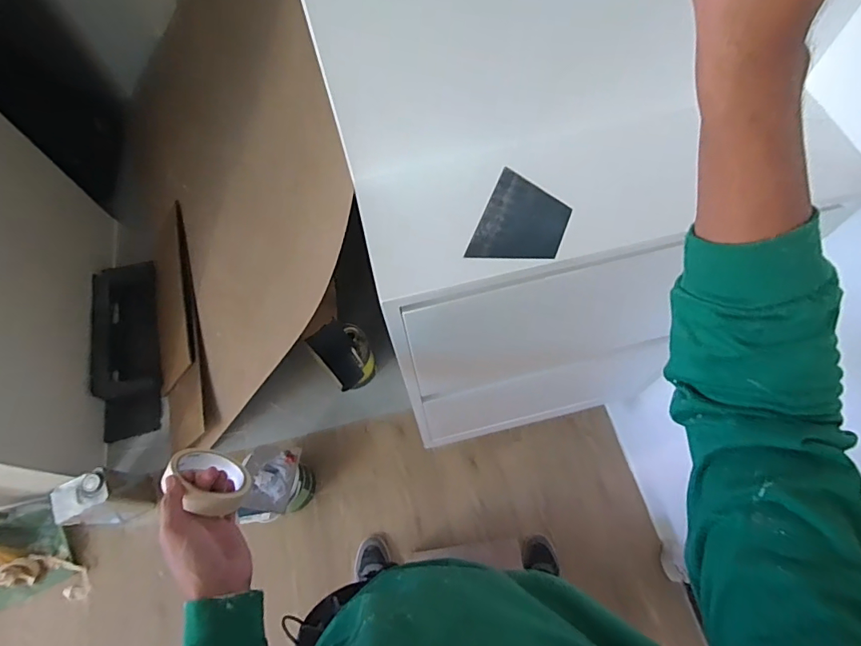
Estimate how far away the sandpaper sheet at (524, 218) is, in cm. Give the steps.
Endpoints: (508, 167), (466, 258)
Physical span ≈ 12.2 cm
Span in the image = √((508 − 466)² + (258 − 167)²) = 100 px
Focal length ≈ 480 px
Distance = focal length × physical span ÷ span in the image = 480 × 12.2 ÷ 100 = 58.6 cm
